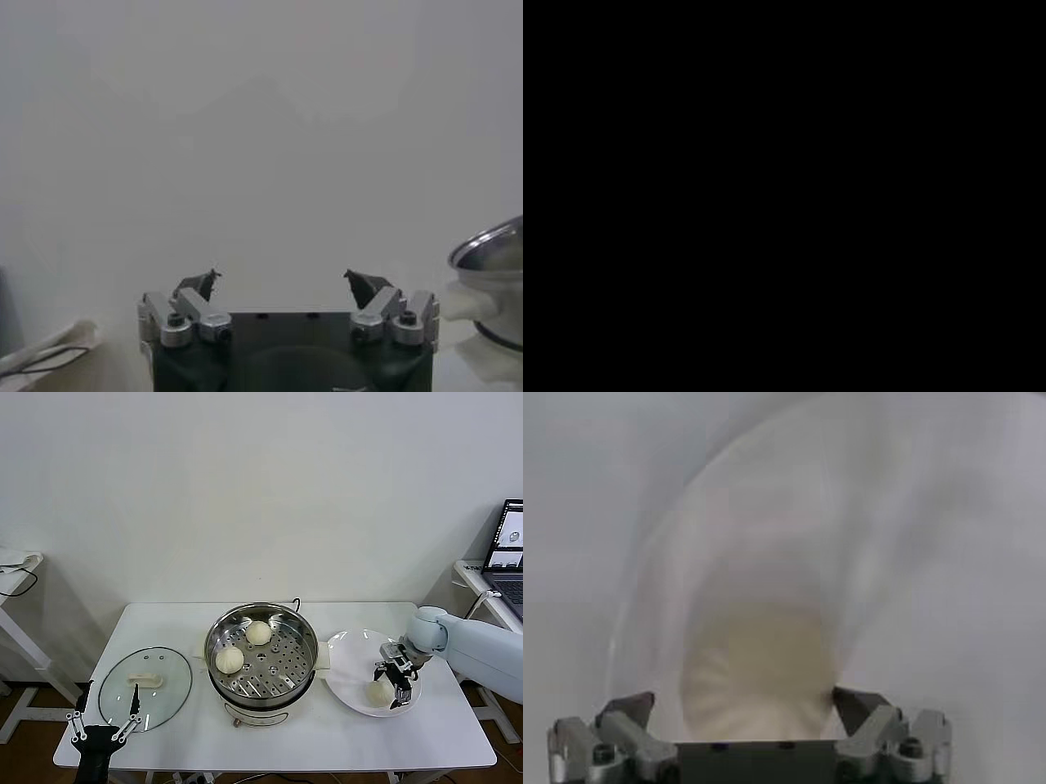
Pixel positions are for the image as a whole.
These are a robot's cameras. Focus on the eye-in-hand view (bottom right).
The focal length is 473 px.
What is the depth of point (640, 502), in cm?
26.1
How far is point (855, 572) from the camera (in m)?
0.251
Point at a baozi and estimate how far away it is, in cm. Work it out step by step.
Pixel: (755, 671)
Endpoints: (682, 675), (834, 675)
Span in the image = 834 - 682 = 152 px
Physical span ≈ 8.1 cm
Depth = focal length * physical span / span in the image = 473 * 8.1 / 152 = 25.2 cm
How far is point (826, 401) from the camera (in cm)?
22.9
